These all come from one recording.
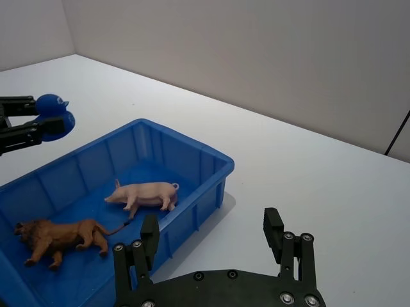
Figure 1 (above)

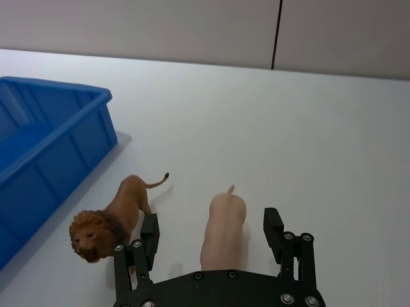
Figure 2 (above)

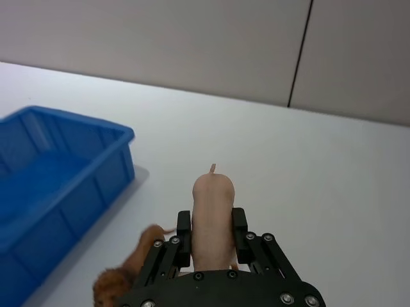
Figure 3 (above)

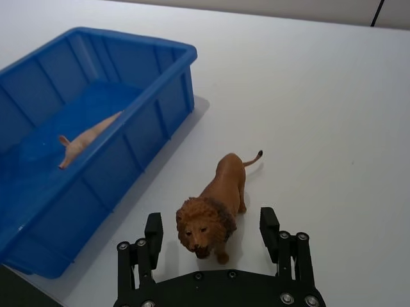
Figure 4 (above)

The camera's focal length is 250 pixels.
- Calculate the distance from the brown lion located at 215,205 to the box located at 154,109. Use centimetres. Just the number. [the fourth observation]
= 11.8
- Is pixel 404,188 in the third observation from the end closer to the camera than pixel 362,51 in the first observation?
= yes
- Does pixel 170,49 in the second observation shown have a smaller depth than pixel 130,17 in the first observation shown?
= yes
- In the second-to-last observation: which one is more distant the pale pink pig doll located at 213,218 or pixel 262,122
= pixel 262,122
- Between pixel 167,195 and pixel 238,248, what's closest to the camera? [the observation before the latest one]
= pixel 238,248
